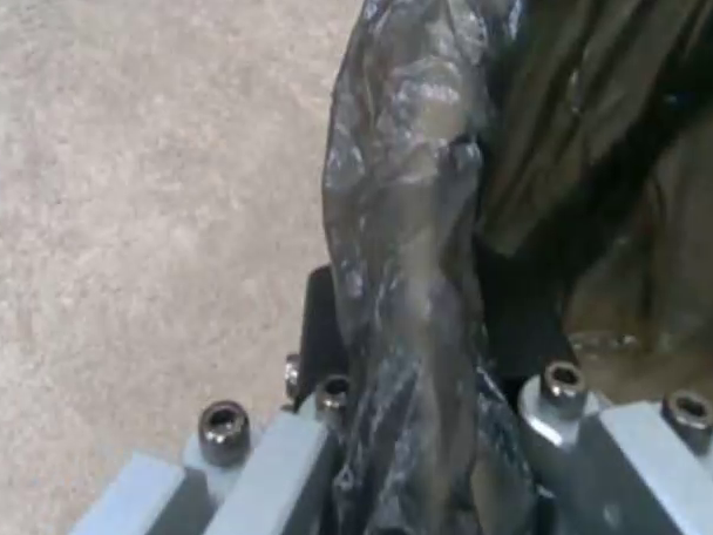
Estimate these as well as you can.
Input: nearer the camera? pixel (x=289, y=203) or pixel (x=684, y=46)
Output: pixel (x=684, y=46)
Input: Find which of pixel (x=121, y=427) and pixel (x=214, y=183) lies farther from the camera.
Output: pixel (x=214, y=183)
Input: Where along the depth axis is pixel (x=266, y=394), counting from the camera?
Output: 311 mm
